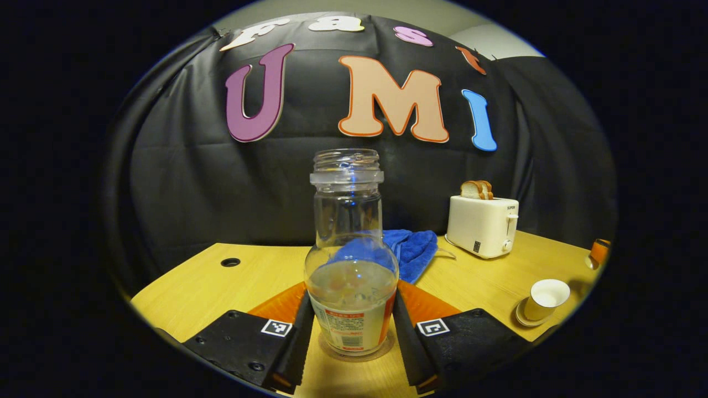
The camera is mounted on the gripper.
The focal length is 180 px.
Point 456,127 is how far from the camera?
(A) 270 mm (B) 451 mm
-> (B)
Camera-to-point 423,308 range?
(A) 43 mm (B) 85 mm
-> (B)
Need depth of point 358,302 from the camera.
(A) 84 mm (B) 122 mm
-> (A)
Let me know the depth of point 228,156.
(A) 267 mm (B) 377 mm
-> (B)
